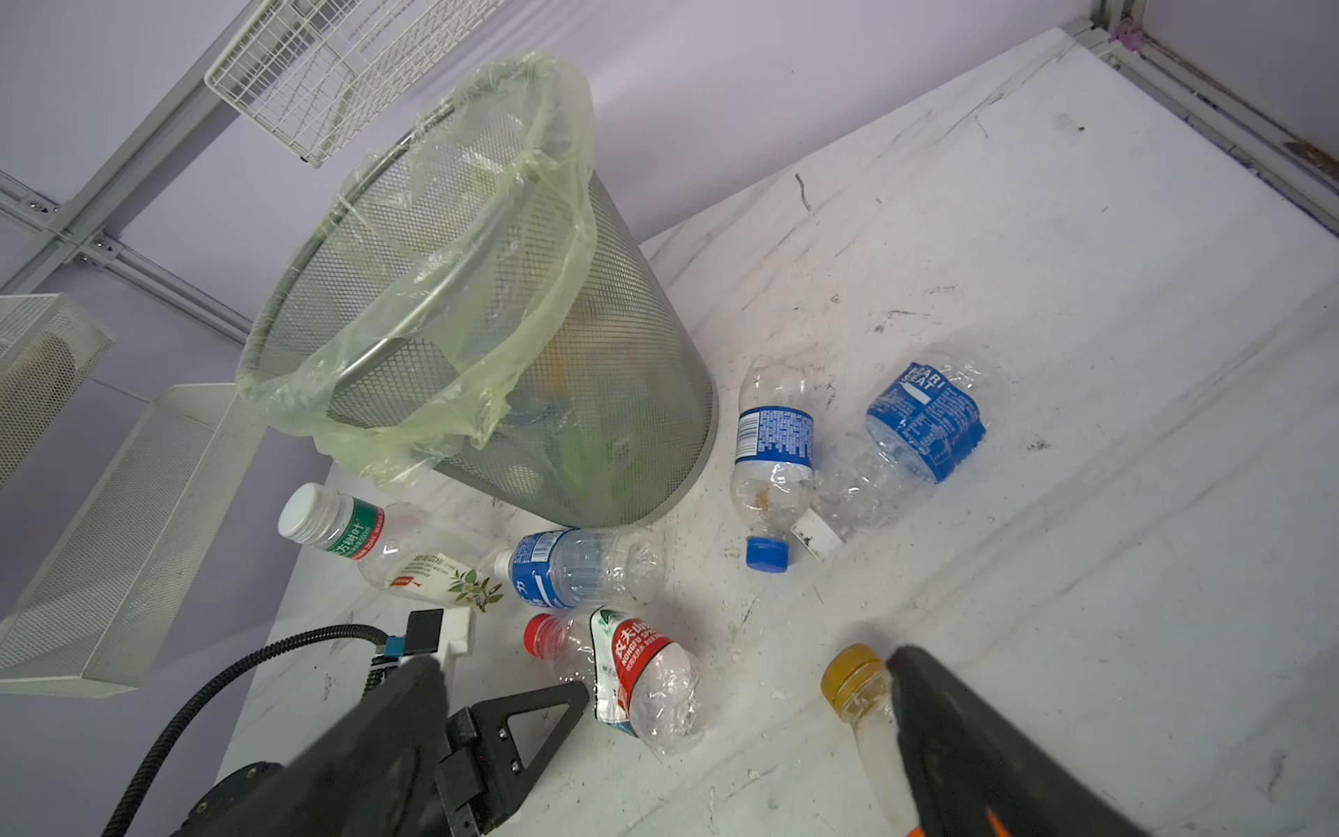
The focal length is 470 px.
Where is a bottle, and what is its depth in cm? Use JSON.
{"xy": [597, 646], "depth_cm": 33.2}
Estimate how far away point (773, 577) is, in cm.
36.1
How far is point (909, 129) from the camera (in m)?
0.510
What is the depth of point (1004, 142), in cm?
44.2
